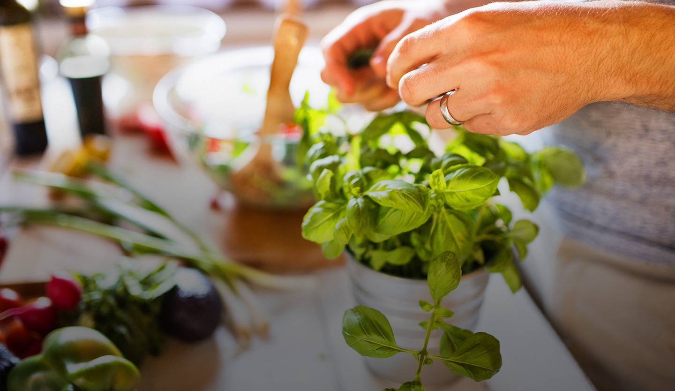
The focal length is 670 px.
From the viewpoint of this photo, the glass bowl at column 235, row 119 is 1.005 meters away.
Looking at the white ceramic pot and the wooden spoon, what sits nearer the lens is the white ceramic pot.
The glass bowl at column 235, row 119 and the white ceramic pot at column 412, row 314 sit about 0.520 meters from each other.
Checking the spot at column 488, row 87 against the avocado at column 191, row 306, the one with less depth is the spot at column 488, row 87.
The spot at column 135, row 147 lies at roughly 1.112 meters from the camera.
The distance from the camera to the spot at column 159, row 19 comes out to 1.234 meters.
